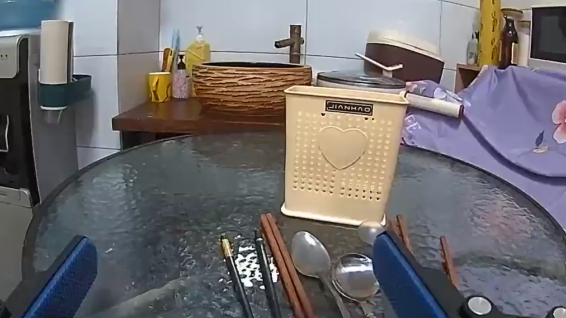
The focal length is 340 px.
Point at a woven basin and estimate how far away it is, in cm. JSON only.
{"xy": [246, 87], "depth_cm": 95.1}
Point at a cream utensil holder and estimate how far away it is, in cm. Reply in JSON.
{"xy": [343, 135], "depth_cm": 37.4}
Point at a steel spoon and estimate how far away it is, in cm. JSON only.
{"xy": [312, 259], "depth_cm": 30.9}
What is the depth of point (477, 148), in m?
0.76
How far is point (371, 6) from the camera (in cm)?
125.5
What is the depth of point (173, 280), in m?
0.30
